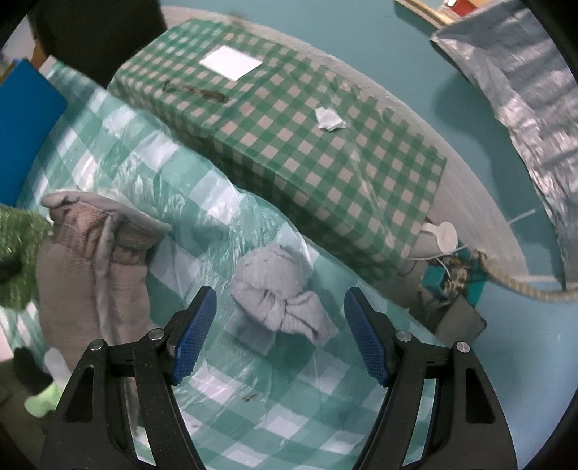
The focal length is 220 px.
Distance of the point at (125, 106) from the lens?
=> 149 millimeters
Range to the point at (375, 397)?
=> 137 millimeters
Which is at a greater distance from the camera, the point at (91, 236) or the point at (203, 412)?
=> The point at (203, 412)
